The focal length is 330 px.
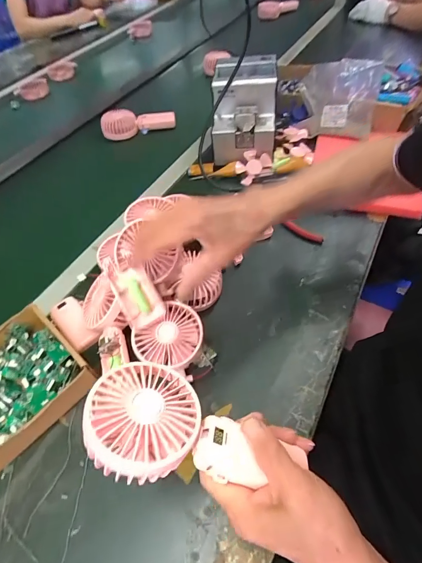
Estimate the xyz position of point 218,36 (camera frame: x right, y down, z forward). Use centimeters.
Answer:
(2.6, -88.5, 118.3)

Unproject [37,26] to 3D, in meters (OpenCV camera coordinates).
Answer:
(-0.679, -1.000, 1.285)

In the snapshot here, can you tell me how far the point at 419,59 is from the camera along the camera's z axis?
3.169ft

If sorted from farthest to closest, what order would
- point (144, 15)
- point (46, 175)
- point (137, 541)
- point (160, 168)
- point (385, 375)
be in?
point (144, 15) > point (160, 168) > point (46, 175) > point (385, 375) > point (137, 541)

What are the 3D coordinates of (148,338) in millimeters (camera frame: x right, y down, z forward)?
(-78, 71, 407)

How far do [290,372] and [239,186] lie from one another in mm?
385

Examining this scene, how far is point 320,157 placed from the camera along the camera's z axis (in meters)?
0.656

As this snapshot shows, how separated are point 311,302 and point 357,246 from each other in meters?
0.142

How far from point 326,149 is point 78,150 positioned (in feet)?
2.074

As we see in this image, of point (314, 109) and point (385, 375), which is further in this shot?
point (314, 109)

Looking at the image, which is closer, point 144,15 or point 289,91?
point 289,91

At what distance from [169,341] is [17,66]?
1330 millimetres

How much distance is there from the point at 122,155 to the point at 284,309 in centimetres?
73.9

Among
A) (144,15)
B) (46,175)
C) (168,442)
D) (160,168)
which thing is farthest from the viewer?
(144,15)

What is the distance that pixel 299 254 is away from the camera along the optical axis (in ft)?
1.758

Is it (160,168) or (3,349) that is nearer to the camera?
(3,349)

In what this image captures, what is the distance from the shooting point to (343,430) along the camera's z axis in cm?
43.6

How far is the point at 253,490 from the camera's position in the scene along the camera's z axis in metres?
0.249

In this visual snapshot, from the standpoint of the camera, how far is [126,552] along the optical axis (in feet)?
1.037

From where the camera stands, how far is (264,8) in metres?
1.151

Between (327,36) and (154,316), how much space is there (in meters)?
1.186

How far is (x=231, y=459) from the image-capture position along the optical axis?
0.253 meters

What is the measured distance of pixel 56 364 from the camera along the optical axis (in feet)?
1.368
